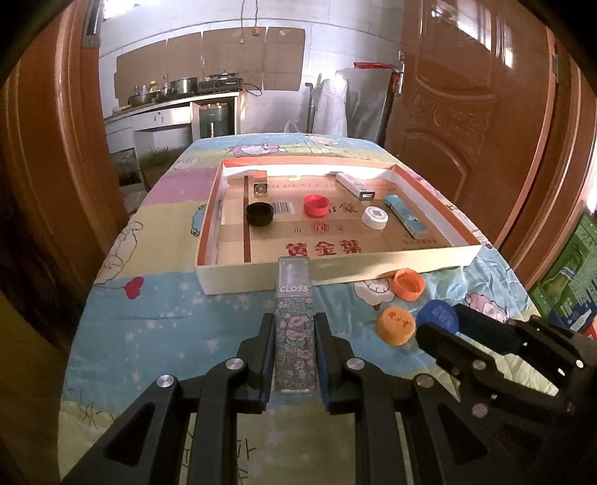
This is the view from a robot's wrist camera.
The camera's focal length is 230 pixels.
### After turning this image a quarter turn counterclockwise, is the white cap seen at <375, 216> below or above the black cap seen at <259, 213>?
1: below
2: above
2

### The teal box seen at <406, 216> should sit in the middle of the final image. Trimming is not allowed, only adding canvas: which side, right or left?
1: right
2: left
1

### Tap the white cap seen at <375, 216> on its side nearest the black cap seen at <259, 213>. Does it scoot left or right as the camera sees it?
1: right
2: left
1

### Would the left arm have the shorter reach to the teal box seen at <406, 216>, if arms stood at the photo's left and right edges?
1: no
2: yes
1

